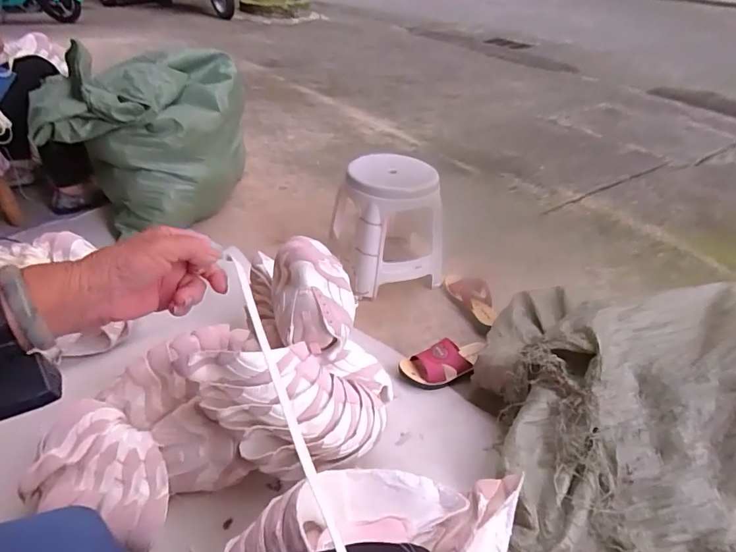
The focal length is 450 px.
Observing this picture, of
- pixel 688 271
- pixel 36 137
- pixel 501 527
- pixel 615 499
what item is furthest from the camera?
pixel 688 271

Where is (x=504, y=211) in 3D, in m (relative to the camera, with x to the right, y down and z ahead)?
(0.548, -0.261, 1.826)

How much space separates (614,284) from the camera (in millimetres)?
1386

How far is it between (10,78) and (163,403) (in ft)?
3.479

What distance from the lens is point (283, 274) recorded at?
859mm

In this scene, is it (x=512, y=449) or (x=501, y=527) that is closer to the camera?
(x=501, y=527)

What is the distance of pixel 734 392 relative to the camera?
764 millimetres

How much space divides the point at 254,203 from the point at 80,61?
0.614 metres

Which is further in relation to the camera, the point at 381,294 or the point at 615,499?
the point at 381,294

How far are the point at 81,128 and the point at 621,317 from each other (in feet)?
4.223

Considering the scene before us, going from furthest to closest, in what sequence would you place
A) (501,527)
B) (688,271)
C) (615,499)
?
(688,271) > (615,499) > (501,527)

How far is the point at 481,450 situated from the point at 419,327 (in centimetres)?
38.5

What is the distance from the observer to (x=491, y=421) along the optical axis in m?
0.918

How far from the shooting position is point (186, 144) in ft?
4.155

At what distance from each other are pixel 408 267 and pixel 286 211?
1.826 feet

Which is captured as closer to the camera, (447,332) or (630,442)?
(630,442)

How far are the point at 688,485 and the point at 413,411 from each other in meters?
0.477

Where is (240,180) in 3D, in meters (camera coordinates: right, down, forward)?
(-0.470, -0.353, 1.671)

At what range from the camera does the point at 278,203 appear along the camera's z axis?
1.601 metres

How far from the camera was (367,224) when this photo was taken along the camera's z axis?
113.3 cm

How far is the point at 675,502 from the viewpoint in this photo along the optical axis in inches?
29.38

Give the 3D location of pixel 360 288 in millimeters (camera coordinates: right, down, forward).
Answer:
(-21, 33, 1217)

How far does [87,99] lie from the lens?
1.108 metres
